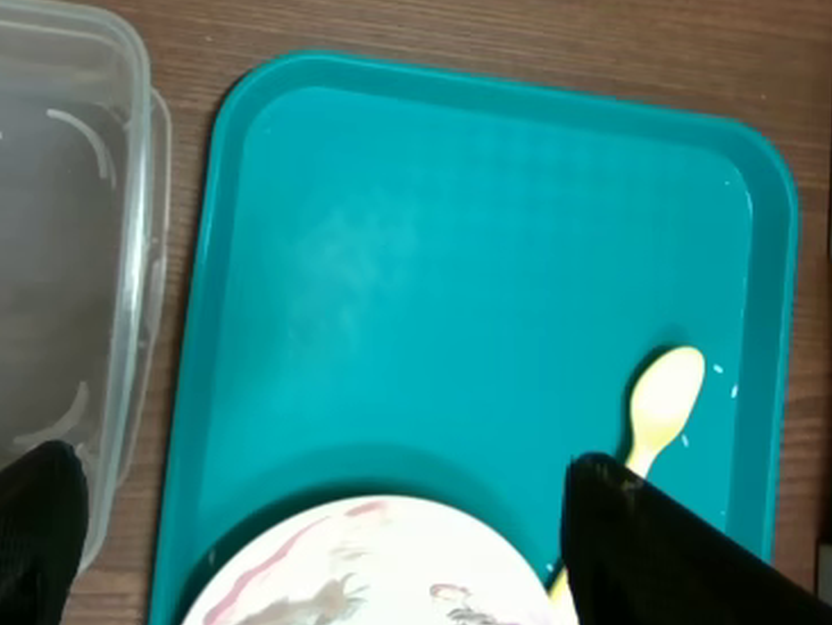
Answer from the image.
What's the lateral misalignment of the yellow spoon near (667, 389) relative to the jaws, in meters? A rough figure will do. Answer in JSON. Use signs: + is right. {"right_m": 0.17}
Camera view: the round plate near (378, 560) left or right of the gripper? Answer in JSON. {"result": "right"}
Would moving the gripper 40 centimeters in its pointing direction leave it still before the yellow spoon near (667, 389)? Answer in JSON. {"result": false}
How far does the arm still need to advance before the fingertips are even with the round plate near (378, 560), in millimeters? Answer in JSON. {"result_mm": 156}
